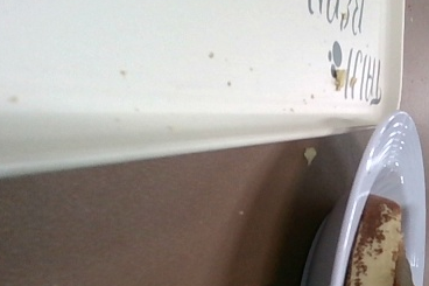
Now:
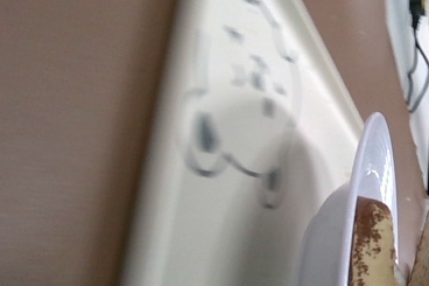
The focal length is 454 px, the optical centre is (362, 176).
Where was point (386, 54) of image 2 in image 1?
out of view
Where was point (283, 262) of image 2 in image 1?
out of view
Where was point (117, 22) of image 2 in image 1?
out of view
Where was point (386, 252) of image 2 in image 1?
moved
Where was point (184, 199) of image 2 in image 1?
out of view
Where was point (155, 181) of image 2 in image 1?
out of view
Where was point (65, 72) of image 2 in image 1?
out of view
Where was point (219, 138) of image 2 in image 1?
out of view
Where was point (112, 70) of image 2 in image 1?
out of view
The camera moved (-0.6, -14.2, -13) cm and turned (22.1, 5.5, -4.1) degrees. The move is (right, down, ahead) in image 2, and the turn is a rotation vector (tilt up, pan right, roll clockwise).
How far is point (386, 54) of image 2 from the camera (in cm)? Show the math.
Match in image 1: out of view, so can't triangulate
Depth ≈ 62.2 cm
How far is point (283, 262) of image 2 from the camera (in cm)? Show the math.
Match in image 1: out of view, so can't triangulate
Depth ≈ 26.8 cm
